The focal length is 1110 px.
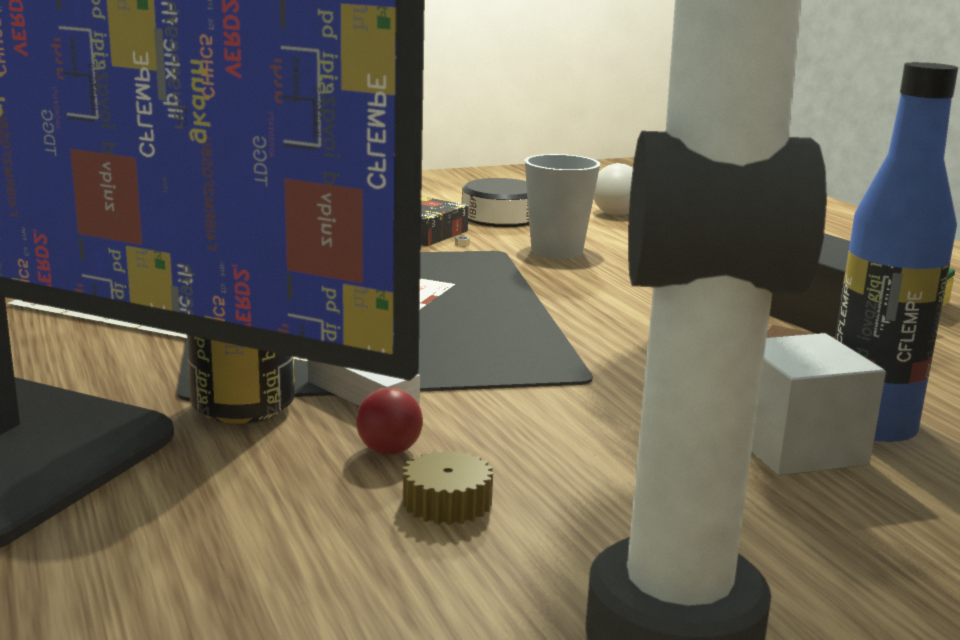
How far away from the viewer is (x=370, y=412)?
64.6 centimetres

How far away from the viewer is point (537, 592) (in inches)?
21.03

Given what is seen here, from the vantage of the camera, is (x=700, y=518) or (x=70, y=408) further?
(x=70, y=408)

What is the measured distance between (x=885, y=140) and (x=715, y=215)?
479.6 cm

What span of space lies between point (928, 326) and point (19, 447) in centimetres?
54.5

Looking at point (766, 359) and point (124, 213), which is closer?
point (124, 213)

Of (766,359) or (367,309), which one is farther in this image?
(766,359)

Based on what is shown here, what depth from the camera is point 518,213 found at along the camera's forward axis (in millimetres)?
1153

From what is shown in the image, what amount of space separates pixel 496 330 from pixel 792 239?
470 millimetres

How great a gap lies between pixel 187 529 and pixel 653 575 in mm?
250

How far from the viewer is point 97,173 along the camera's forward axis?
535 mm

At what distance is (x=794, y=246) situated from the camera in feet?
1.334

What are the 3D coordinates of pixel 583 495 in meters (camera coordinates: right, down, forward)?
(0.058, 0.099, 0.626)

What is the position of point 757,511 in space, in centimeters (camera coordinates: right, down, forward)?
(15.4, 10.6, 61.5)

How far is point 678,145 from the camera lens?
41.5 centimetres

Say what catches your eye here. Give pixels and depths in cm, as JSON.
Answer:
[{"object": "ball", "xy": [614, 189], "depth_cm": 118.5}, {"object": "can", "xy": [496, 202], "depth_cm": 114.5}]

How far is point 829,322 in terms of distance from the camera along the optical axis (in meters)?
0.876

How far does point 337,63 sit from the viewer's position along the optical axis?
1.527 ft
